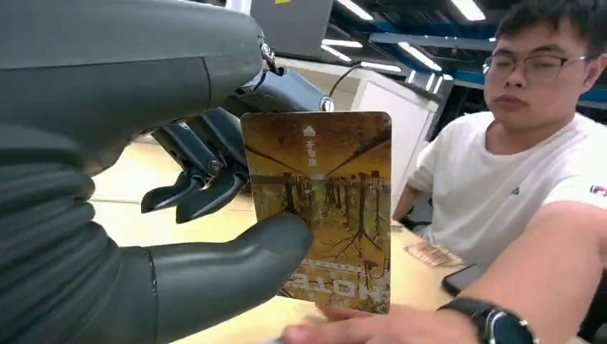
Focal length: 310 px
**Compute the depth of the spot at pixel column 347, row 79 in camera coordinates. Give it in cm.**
51.8

